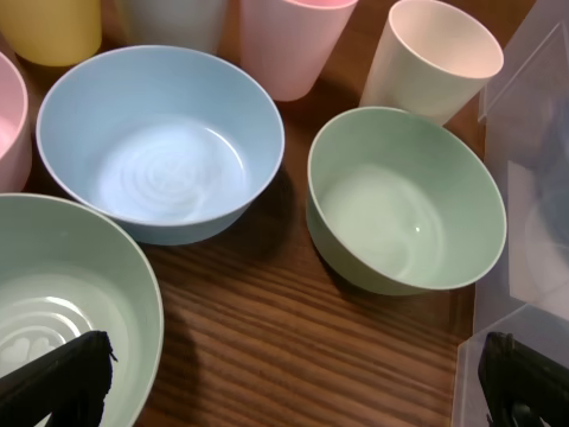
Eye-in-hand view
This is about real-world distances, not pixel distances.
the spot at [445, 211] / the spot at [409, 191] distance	2.8 cm
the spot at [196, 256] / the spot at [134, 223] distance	4.7 cm
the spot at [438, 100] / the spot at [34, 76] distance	25.7 cm
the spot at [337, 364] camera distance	19.9 cm
